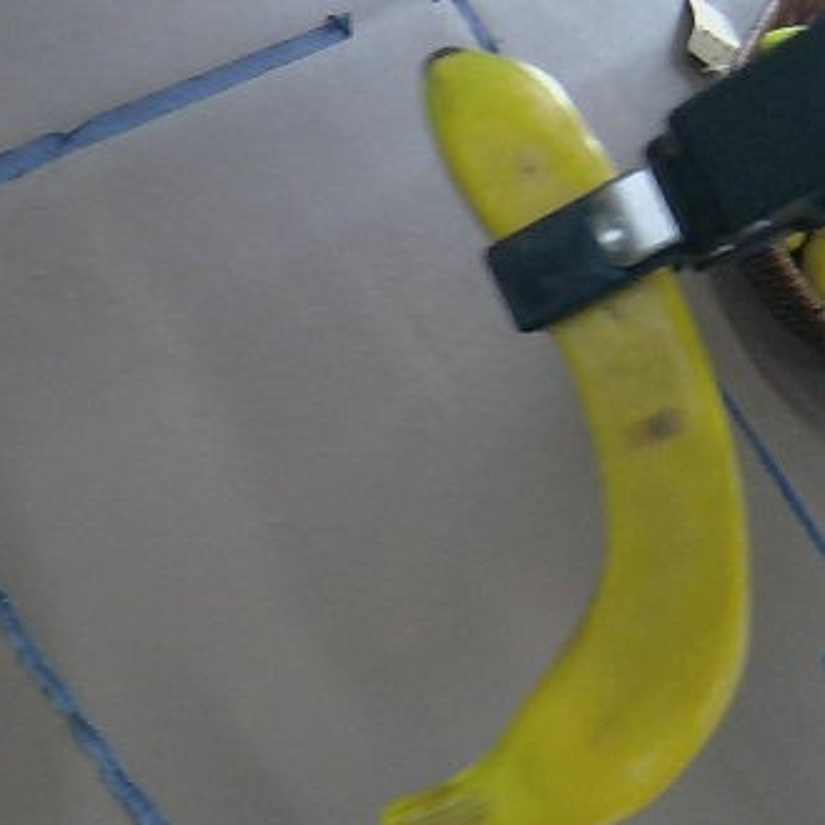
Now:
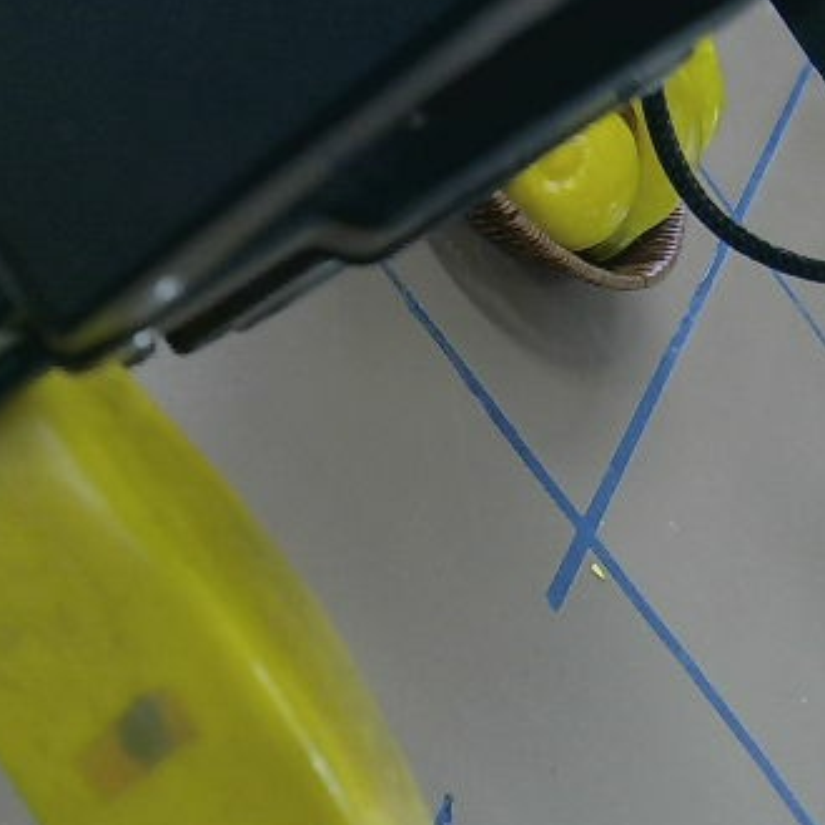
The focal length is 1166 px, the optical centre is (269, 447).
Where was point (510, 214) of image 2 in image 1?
[817, 309]
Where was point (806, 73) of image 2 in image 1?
out of view
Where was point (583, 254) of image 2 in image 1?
out of view
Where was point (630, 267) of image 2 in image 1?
out of view
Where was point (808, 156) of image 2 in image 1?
out of view
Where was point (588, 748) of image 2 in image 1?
out of view
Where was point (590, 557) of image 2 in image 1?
out of view
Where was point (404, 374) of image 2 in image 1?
hidden
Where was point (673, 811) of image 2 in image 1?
out of view
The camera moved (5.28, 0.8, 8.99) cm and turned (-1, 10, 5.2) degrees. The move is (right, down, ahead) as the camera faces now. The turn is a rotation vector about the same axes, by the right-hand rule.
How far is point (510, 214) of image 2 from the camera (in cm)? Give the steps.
Match in image 1: (817, 309)
Lens distortion: small
Corrected for the turn = (817, 309) rotated by (1, -10, -5.2) degrees = (572, 260)
Parallax in x = 572 - 510 = 62 px
Pixels from centre = 572 - 269 = 303 px
Depth = (focal length · move right - pixels from centre · move ahead) / parallax = (1166 · 5.28 - 303 · 8.99) / 62 = (6156.48 - 2723.97) / 62 = 3432.51 / 62 = 55.4 cm
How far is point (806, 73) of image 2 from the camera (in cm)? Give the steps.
Match in image 1: out of view, so can't triangulate
Depth ≈ 111.3 cm
